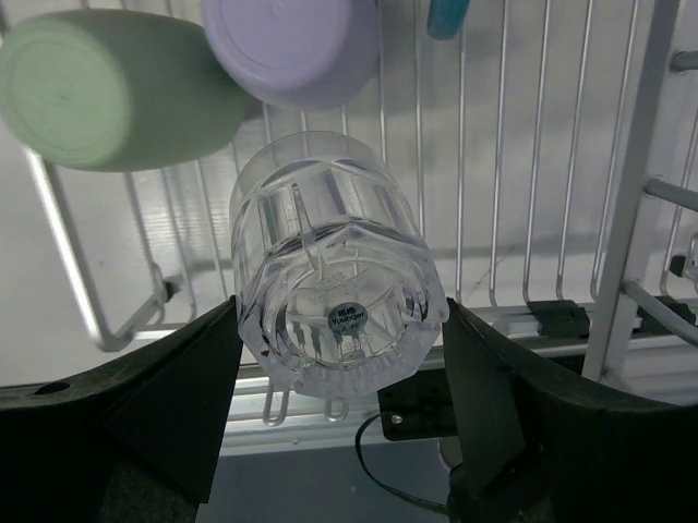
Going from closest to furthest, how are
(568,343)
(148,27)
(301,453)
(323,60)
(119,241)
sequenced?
(323,60)
(148,27)
(119,241)
(568,343)
(301,453)

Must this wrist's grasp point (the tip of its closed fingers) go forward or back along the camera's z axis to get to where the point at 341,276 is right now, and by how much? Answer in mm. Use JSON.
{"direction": "back", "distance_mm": 22}

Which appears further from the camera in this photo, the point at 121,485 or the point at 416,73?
the point at 416,73

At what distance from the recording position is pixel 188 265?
1.137ft

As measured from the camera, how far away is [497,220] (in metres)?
0.32

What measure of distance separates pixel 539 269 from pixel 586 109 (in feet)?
0.40

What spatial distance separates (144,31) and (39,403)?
6.27 inches

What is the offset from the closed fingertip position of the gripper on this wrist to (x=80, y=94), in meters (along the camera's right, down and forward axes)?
(-0.095, -0.078, 0.004)

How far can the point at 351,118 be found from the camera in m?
0.30

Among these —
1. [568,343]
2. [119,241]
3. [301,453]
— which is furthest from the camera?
[301,453]

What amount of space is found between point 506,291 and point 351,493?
263 millimetres

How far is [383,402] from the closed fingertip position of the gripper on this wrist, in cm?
26.3

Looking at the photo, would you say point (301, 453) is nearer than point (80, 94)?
No

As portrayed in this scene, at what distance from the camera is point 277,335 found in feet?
0.43

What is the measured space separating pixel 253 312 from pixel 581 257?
0.29 m

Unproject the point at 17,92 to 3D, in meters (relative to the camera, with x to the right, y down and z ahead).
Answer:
(-0.124, -0.061, 0.154)

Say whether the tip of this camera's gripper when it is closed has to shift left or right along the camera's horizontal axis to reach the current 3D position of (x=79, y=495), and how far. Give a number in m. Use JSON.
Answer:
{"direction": "left", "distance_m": 0.038}

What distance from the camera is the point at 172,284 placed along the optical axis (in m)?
0.35

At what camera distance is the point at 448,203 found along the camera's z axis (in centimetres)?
32.0

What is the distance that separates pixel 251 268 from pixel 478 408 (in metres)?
0.07

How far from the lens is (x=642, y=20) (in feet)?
0.89

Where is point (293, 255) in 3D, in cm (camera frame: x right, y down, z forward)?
(-1.8, -0.1, 12.0)

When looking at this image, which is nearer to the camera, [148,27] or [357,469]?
[148,27]

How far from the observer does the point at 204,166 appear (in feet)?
1.03

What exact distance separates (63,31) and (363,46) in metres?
0.11

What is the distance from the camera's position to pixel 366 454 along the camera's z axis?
0.42m

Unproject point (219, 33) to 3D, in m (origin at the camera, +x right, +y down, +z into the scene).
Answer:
(-0.048, -0.078, 0.147)
